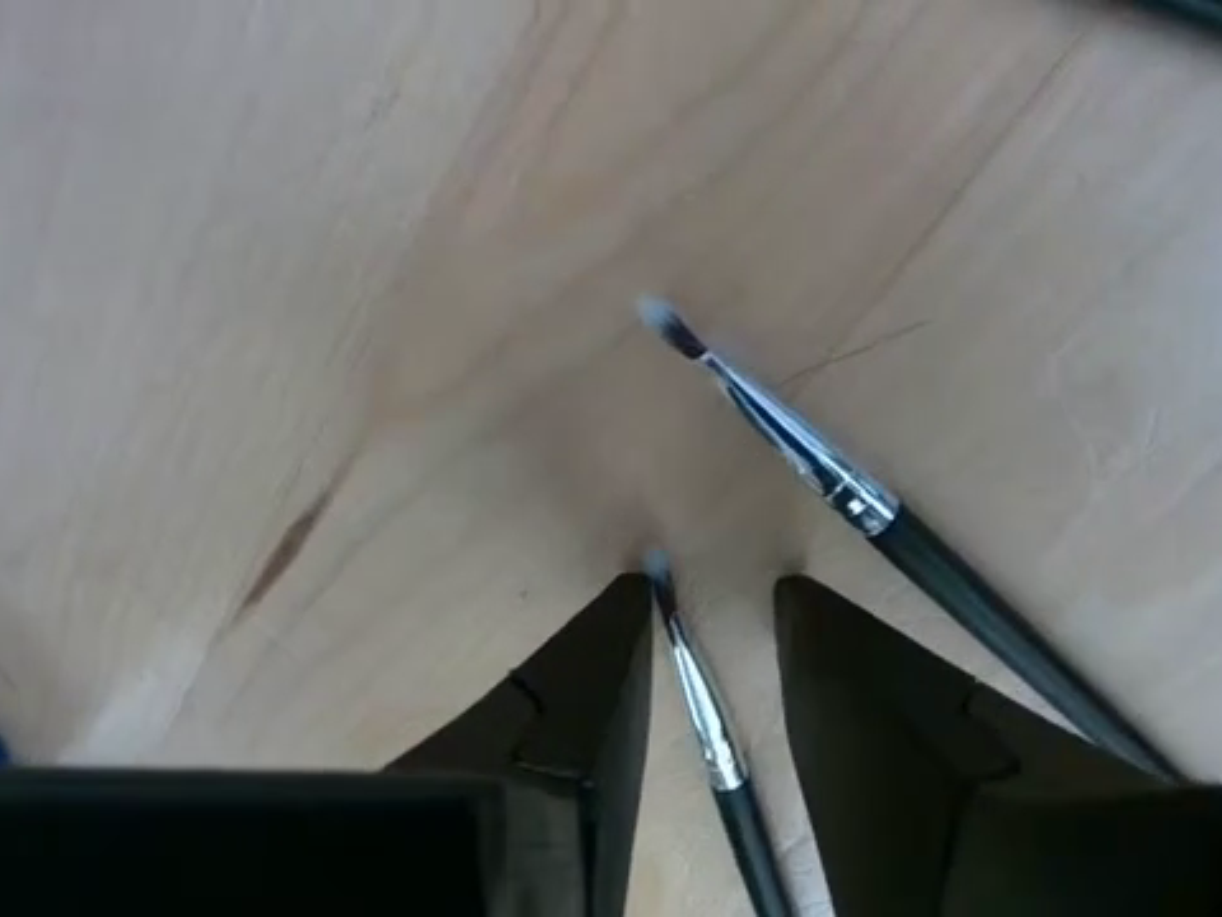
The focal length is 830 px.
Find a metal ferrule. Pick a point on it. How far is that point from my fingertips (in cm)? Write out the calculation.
Where the fingertips would meet: pixel (712, 610), depth ≈ 11.0 cm
Metal ferrule: pixel (851, 492), depth ≈ 9.7 cm
Ahead = object depth - fingertip depth = 9.7 - 11.0 = -1.3 cm
Right of the fingertips ≈ 1.5 cm
Down from the fingertips ≈ -1.6 cm
Distance = sqrt(ahead^2 + right^2 + down^2) = sqrt((-1.3)^2 + 1.5^2 + (-1.6)^2) = 2.5 cm
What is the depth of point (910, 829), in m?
0.066
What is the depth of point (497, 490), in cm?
10.0
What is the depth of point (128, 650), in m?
0.113
